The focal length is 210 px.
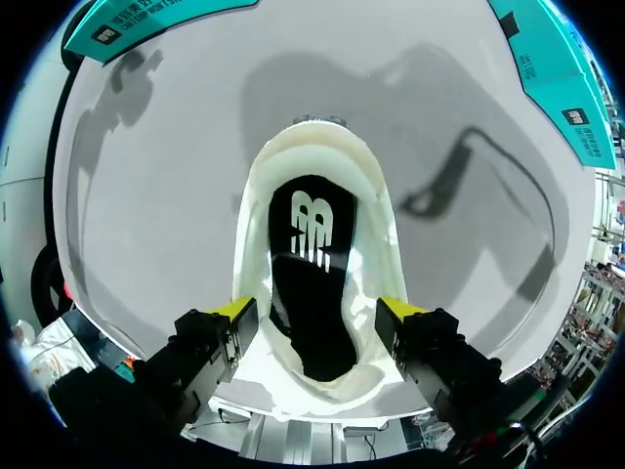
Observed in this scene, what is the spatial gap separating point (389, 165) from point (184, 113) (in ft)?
0.719

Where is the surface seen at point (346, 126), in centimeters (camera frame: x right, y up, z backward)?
(2.5, 8.7, -16.6)

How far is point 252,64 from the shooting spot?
156 millimetres

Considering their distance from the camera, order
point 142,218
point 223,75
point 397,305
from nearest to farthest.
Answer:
point 397,305, point 223,75, point 142,218

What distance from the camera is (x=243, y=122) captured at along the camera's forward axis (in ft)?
0.553

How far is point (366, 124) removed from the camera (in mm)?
167

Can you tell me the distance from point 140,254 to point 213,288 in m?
0.124

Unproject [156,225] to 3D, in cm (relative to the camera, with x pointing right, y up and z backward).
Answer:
(-18.8, 0.0, -19.0)

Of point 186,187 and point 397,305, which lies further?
point 186,187

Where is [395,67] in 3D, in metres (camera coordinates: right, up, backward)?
(0.079, 0.158, -0.153)

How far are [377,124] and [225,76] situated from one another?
0.163m

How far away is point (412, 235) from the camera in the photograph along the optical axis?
185 mm

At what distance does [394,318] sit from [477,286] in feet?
0.682

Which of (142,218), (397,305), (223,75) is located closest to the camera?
(397,305)

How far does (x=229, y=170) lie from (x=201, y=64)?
142mm

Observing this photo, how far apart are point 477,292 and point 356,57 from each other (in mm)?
305

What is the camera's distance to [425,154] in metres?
0.170

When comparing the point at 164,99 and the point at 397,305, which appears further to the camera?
the point at 164,99

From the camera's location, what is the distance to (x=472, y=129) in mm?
161

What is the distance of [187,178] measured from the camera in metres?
0.179

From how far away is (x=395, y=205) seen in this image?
18.0 cm

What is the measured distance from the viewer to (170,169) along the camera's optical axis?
0.177m

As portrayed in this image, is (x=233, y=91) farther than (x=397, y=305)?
Yes
